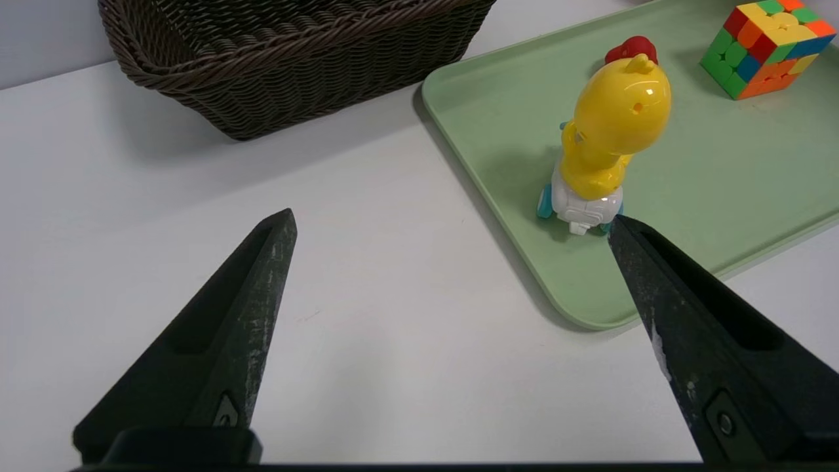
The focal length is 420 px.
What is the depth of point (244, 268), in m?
0.093
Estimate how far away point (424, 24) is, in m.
0.318
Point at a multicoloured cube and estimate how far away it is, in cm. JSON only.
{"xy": [770, 41], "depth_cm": 33.1}
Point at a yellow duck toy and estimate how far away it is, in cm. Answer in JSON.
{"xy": [621, 113], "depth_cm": 22.7}
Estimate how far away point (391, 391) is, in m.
0.259
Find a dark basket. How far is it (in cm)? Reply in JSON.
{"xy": [266, 63], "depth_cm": 27.3}
